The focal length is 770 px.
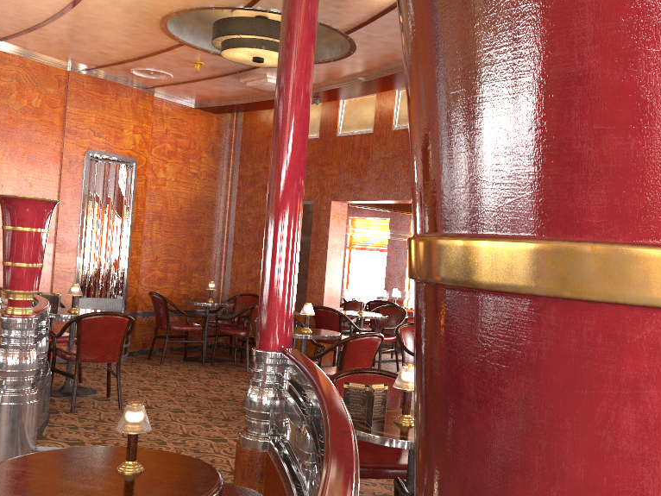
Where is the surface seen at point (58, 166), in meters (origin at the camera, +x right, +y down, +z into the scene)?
(-2.91, -0.87, 8.36)

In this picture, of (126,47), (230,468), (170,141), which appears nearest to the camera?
(230,468)

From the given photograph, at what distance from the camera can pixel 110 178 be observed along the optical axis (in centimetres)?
907

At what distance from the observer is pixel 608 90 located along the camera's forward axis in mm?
263

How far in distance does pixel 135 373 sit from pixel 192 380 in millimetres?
651

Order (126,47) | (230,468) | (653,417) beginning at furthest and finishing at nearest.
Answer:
(126,47) > (230,468) > (653,417)

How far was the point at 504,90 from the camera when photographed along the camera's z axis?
0.96 feet

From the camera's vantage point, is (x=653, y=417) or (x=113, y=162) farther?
(x=113, y=162)

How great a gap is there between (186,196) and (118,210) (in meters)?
1.10

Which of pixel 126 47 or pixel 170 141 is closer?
pixel 126 47

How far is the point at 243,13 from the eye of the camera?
21.5ft

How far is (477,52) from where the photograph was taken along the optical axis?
30cm

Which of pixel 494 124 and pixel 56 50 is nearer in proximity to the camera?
pixel 494 124

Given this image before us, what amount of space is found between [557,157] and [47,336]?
6.01 m

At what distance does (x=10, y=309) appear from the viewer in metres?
4.98

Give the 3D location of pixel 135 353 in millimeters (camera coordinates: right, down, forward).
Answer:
(-2366, 1283, 9428)

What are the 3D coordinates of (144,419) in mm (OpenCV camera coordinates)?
(-681, 631, 2836)

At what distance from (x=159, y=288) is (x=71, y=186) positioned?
1832 millimetres

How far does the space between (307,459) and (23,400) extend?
7.84 ft

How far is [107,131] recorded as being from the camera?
8.74 metres

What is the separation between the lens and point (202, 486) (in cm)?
272

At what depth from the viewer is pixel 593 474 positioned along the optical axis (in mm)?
272

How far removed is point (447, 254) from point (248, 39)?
6254 millimetres
